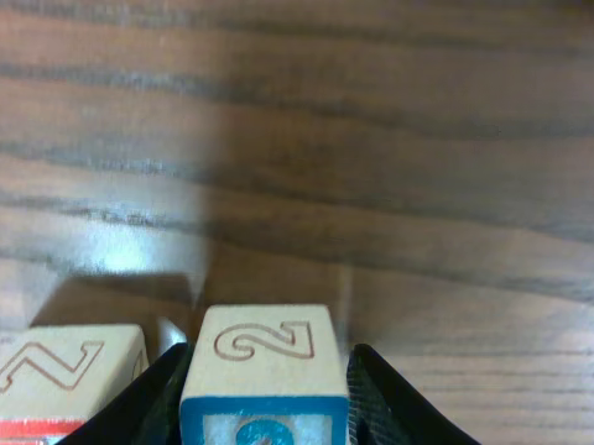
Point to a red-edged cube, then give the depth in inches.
42,377, 3 in
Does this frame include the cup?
No.
